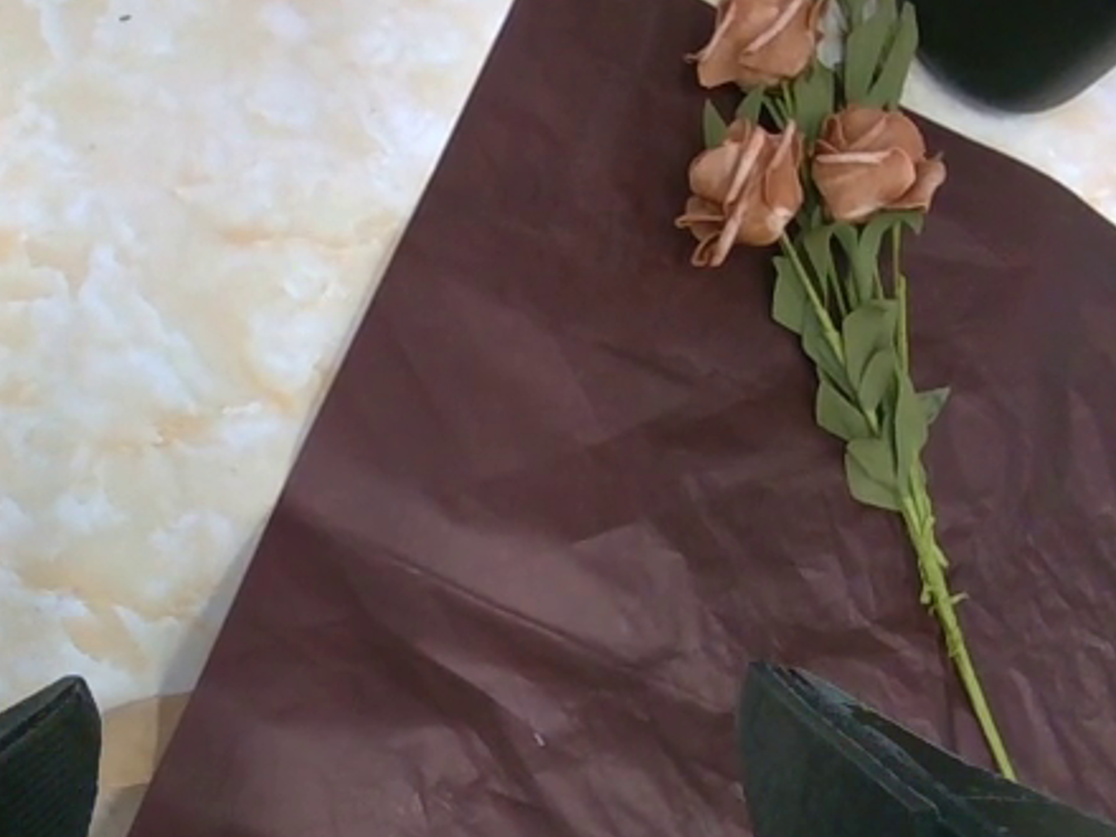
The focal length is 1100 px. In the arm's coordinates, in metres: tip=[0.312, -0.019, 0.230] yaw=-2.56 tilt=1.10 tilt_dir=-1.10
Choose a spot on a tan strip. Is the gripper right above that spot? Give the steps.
Tan strip: pixel (130, 739)
Where the gripper would land: (287, 756)
Error right in the picture ≈ -0.048 m
Error up in the picture ≈ 0.005 m
Picture right, in the arm's axes = (cos(yaw), sin(yaw)) = (cos(-2.56), sin(-2.56)) = (-0.836, -0.549)
Picture up, in the arm's axes = (-sin(yaw), cos(yaw)) = (0.549, -0.836)
Move = error right · picture right + error up · picture up = -0.048 · (-0.836, -0.549) + 0.005 · (0.549, -0.836) = (0.043, 0.022) m
Goal = tip + move = (0.312, -0.019) + (0.043, 0.022) = (0.355, 0.003) m
Length of the move = √(0.043² + 0.022²) = 0.048 m
Lined up (within 0.02 m)? 0.048 ≥ 0.02, so no
